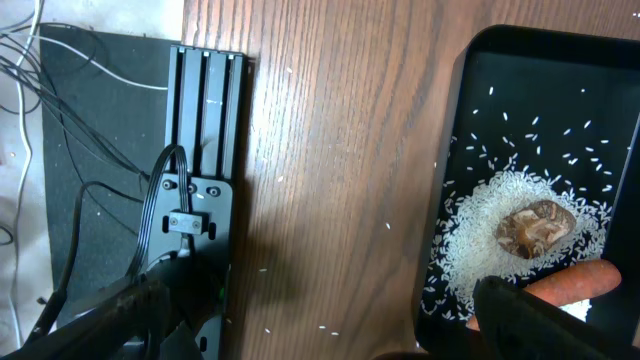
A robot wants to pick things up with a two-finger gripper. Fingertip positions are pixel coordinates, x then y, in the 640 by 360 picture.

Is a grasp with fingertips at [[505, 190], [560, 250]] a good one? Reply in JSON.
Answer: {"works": true}

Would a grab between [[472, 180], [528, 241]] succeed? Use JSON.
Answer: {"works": false, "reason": "finger_hits_object"}

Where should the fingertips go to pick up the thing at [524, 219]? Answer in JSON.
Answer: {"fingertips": [[487, 254], [570, 195]]}

